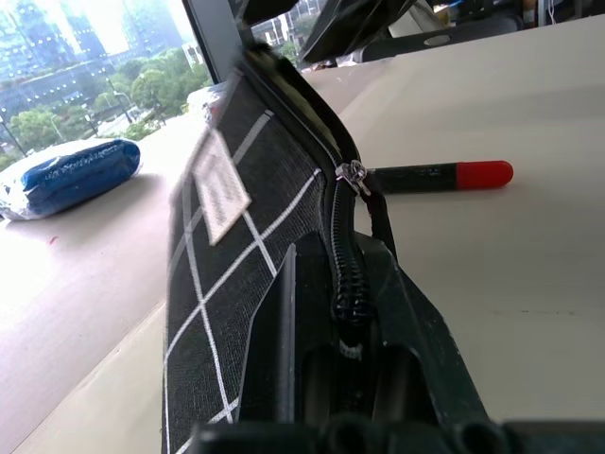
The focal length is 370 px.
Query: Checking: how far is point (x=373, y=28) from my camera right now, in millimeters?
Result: 153
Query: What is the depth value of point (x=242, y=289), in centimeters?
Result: 12.7
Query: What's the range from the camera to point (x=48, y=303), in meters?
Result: 0.276
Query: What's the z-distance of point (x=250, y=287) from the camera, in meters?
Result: 0.125
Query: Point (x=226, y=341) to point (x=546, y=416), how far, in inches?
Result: 4.4
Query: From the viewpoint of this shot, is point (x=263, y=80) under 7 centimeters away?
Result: No.
